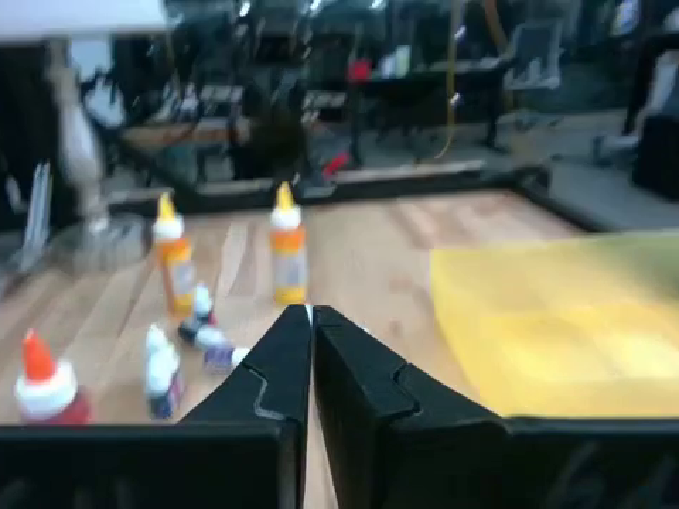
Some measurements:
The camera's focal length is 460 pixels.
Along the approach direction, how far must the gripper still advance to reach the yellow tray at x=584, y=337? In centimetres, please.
It's 23.6 centimetres.
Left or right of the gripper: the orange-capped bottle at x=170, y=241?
left
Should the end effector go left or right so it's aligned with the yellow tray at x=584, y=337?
The yellow tray at x=584, y=337? right.
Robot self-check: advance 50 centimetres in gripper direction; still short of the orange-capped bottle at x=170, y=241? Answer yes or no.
No
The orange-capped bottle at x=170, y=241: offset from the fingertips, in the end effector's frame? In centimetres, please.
Shift 11.0 centimetres to the left, 9.1 centimetres down and 32.5 centimetres forward.
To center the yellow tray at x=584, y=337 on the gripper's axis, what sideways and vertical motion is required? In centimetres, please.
Aligning the claw with the yellow tray at x=584, y=337 in the end effector's frame takes 24.9 centimetres to the right and 14.4 centimetres down.
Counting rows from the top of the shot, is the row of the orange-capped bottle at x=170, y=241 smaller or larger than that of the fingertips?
The row number is smaller for the orange-capped bottle at x=170, y=241.
